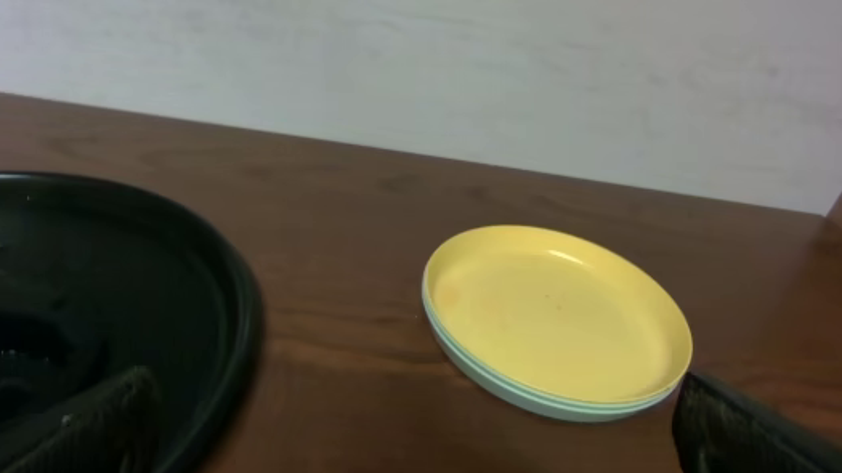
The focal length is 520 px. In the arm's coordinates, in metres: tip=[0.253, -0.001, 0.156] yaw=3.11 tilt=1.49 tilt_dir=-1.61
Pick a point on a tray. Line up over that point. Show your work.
Tray: at (47, 308)
Spot straight below the gripper: below the picture
Error right in the picture ~ -0.205 m
Error up in the picture ~ 0.177 m
Picture right, in the arm's axes = (cos(yaw), sin(yaw)) = (cos(3.11), sin(3.11)) = (-1.000, 0.032)
Picture up, in the arm's axes = (-sin(yaw), cos(yaw)) = (-0.032, -1.000)
Move = error right * picture right + error up * picture up = -0.205 * (-1.000, 0.032) + 0.177 * (-0.032, -1.000) = (0.199, -0.184) m
New position = tip + move = (0.253, -0.001) + (0.199, -0.184) = (0.452, -0.185) m
Distance to move = sqrt(0.199**2 + (-0.184)**2) = 0.271 m
Lined up already (within 0.02 m)? 0.271 >= 0.02, so no
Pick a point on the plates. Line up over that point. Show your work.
Plates: at (558, 321)
Spot straight below the gripper: below the picture
Error right in the picture ~ 0.123 m
Error up in the picture ~ 0.230 m
Picture right, in the arm's axes = (cos(yaw), sin(yaw)) = (cos(3.11), sin(3.11)) = (-1.000, 0.032)
Picture up, in the arm's axes = (-sin(yaw), cos(yaw)) = (-0.032, -1.000)
Move = error right * picture right + error up * picture up = 0.123 * (-1.000, 0.032) + 0.230 * (-0.032, -1.000) = (-0.130, -0.226) m
New position = tip + move = (0.253, -0.001) + (-0.130, -0.226) = (0.123, -0.227) m
Distance to move = sqrt((-0.130)**2 + (-0.226)**2) = 0.261 m
Lined up already (within 0.02 m)? 0.261 >= 0.02, so no
